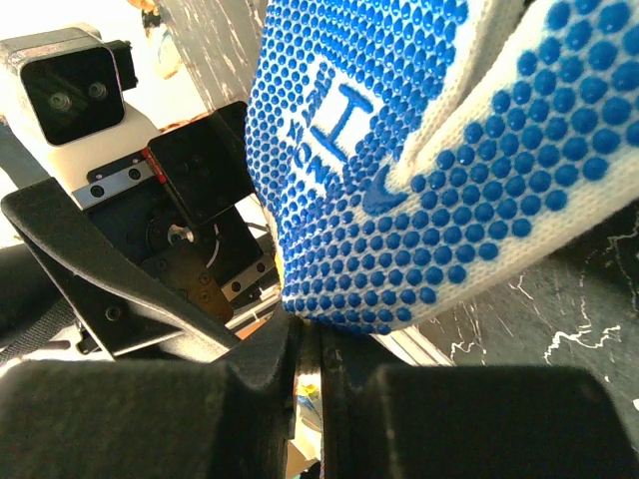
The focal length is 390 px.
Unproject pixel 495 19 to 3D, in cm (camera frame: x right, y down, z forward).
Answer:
(3.1, -4.0, 6.9)

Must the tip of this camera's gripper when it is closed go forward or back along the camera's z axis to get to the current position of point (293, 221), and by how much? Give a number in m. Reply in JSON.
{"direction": "back", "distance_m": 0.041}

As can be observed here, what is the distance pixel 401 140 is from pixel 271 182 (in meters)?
0.04

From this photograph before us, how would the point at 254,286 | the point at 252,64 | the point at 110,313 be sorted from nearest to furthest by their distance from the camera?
the point at 110,313 → the point at 254,286 → the point at 252,64

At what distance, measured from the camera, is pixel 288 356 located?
8.3cm

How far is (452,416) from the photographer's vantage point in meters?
0.03

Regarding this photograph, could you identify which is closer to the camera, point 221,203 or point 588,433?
point 588,433

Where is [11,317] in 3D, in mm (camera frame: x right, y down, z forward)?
(-167, 40, 209)

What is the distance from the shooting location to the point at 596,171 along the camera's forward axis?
0.200 ft

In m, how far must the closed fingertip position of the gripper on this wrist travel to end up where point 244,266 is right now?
0.09

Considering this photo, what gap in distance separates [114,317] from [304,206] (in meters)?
0.12

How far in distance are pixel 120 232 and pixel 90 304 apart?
0.04m

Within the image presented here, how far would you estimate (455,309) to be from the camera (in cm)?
18.6

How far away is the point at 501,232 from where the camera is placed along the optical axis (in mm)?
72

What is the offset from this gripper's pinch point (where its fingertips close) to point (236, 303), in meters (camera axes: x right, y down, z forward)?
(-0.045, 0.015, 0.073)

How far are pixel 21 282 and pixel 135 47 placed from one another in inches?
21.47

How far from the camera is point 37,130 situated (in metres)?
0.18

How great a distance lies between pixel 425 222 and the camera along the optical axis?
0.08 meters

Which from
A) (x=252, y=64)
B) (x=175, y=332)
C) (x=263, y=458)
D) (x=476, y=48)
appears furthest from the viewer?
(x=252, y=64)

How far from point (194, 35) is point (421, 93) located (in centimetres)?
41.5

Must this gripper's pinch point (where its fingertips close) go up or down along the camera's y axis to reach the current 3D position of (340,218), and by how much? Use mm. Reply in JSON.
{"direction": "up", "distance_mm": 26}

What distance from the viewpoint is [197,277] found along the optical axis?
0.20 m

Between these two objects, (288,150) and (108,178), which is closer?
(288,150)

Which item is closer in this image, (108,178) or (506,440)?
(506,440)

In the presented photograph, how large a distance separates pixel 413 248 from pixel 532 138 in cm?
3.0

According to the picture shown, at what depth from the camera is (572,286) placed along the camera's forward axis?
0.358 feet

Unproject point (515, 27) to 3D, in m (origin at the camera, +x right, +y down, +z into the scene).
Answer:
(0.034, -0.038, 0.068)
